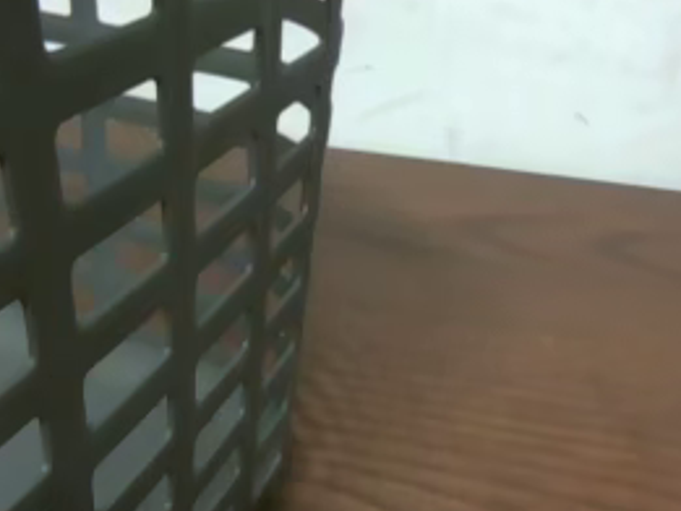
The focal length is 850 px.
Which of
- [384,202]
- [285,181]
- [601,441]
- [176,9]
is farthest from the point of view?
[384,202]

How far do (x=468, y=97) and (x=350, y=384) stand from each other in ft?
0.93

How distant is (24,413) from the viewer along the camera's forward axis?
14.5cm

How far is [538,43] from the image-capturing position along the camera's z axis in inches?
22.42

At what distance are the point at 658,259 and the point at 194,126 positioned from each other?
399mm

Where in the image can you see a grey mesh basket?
(27, 228)

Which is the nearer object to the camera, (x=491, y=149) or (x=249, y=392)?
(x=249, y=392)

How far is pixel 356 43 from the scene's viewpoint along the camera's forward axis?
0.60 m

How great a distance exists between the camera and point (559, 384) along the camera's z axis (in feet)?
1.28

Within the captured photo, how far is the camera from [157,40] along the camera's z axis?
5.89 inches

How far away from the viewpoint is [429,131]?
61.9 cm

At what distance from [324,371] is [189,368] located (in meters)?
0.20

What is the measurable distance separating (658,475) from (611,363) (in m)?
0.08

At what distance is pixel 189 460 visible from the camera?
0.706 feet

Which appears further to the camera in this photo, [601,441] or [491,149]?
[491,149]

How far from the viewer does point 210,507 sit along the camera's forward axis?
0.25m

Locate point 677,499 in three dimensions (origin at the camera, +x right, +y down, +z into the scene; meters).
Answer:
(0.138, 0.100, 0.326)

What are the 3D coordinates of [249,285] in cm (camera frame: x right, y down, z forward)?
(-2.2, 0.8, 22.1)
